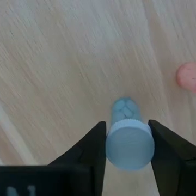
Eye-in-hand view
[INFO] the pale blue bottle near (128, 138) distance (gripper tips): 2.2 centimeters.
